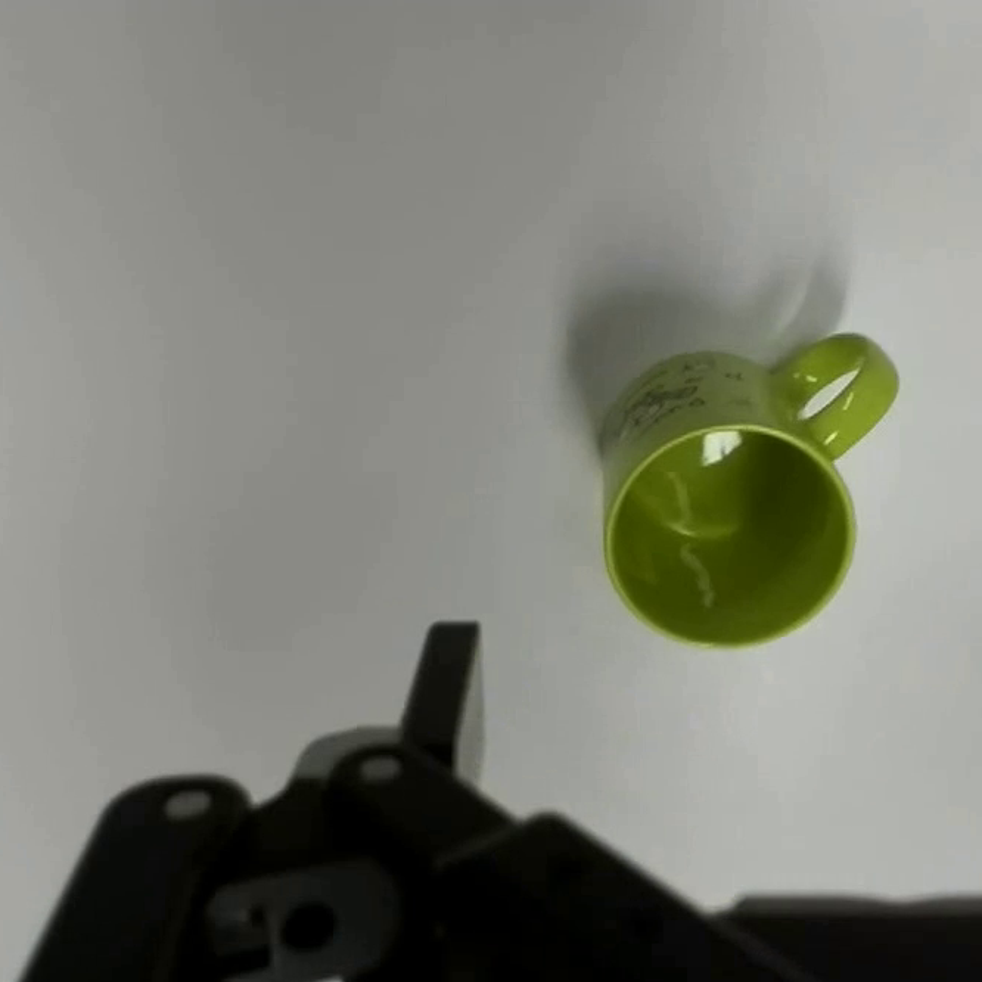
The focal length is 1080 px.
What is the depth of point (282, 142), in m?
0.402
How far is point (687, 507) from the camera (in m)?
0.456
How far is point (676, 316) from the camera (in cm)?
42.7
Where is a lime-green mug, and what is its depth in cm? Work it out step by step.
Pixel: (729, 525)
Edge pixels: (746, 359), (761, 641)
Size in pixels = √((761 − 746)² + (641 − 359)²) = 282 px
True size ≈ 10.7 cm
Depth = focal length × true size / size in pixels = 1080 × 10.7 / 282 = 41.0 cm
